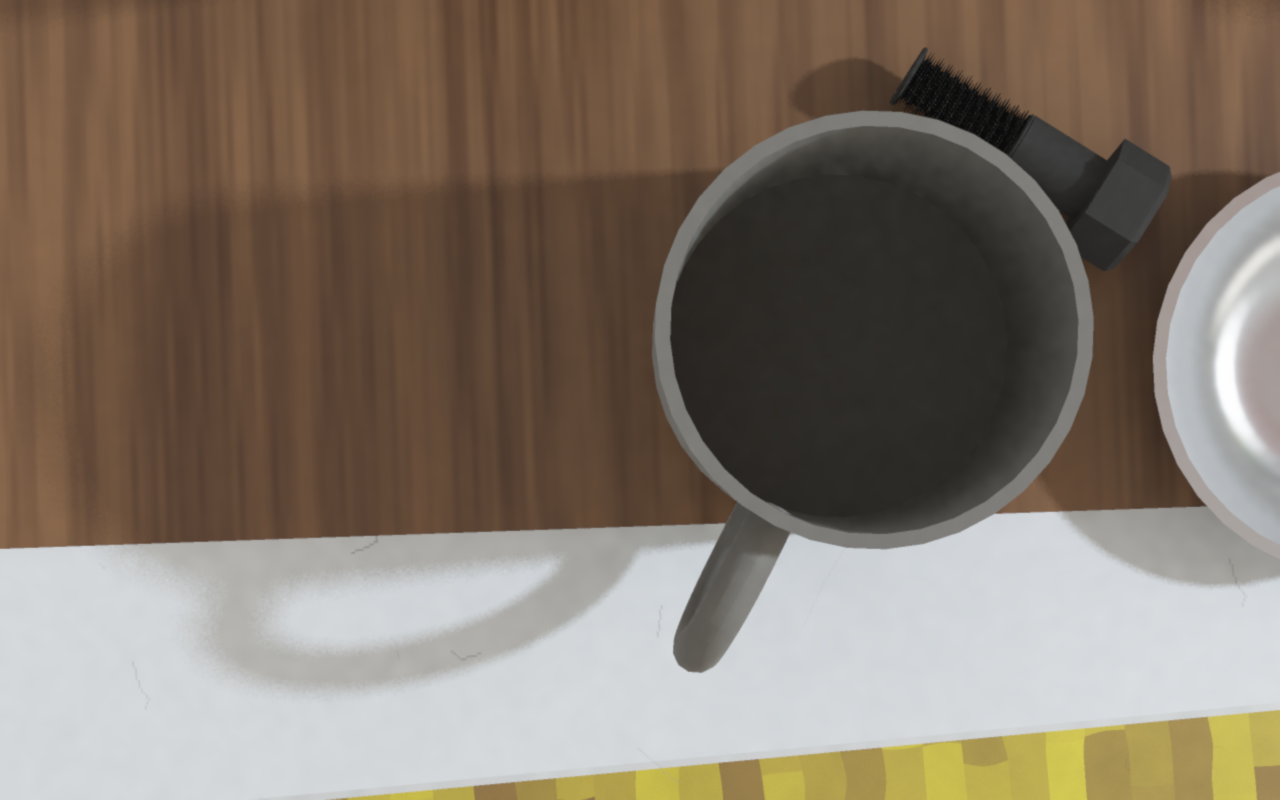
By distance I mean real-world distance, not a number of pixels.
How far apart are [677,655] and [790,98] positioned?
145 millimetres

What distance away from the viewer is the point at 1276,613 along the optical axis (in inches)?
24.01

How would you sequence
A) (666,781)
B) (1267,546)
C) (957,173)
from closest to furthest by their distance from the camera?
(957,173) → (1267,546) → (666,781)

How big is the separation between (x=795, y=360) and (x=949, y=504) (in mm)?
77

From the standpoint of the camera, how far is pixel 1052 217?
0.508m

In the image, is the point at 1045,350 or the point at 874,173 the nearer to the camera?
the point at 1045,350

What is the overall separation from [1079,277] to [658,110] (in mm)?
139

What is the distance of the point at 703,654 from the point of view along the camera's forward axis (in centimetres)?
53.1

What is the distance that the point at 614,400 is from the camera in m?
0.610

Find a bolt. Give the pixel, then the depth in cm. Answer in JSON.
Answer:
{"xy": [1054, 159], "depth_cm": 59.0}

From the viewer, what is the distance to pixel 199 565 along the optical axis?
61.0cm

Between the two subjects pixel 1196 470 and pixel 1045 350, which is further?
pixel 1196 470

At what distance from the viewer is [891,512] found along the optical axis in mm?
587

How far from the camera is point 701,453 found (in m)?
0.508

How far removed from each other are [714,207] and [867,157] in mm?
55

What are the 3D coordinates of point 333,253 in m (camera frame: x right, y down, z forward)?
(-0.072, -0.035, 0.610)

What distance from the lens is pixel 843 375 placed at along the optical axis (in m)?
0.606

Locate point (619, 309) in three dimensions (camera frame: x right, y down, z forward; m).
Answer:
(-0.005, -0.021, 0.610)
